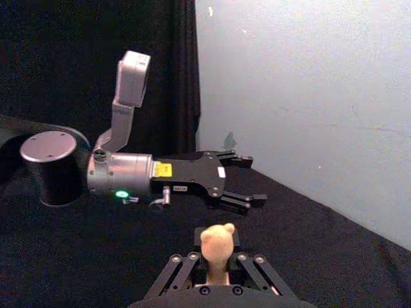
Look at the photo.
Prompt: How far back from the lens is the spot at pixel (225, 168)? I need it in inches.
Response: 29.0 in

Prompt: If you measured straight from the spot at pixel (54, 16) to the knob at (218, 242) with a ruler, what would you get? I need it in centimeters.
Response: 93.6 cm

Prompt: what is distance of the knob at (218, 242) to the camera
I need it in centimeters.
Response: 13.1 cm

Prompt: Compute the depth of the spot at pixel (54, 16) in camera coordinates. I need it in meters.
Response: 0.783 m

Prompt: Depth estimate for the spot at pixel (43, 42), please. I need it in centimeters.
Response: 79.0 cm

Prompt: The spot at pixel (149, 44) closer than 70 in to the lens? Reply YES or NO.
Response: YES

